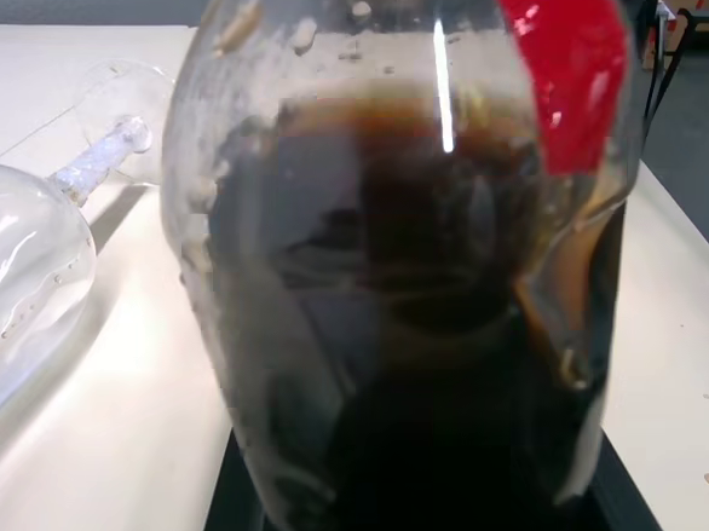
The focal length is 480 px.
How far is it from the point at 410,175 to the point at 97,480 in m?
0.120

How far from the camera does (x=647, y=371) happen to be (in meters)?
0.159

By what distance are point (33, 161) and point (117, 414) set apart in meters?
0.220

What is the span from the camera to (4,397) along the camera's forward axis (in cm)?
14.6

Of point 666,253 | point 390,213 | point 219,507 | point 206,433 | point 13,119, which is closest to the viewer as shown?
point 219,507

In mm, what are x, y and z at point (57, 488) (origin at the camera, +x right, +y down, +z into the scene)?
(-83, 63, 129)

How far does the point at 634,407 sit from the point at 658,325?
44 mm

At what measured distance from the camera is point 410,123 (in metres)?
0.112

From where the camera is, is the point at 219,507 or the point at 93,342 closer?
the point at 219,507

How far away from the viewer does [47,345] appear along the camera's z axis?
0.506 feet

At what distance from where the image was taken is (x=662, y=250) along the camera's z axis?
212mm

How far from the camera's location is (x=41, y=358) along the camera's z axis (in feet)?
0.505

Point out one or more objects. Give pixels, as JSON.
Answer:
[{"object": "wine glass", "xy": [23, 278]}]

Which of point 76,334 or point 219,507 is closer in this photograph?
point 219,507

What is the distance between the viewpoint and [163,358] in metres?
0.166

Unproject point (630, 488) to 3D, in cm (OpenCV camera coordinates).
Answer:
(3.7, 3.0, 6.2)

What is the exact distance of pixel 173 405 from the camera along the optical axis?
0.150 metres
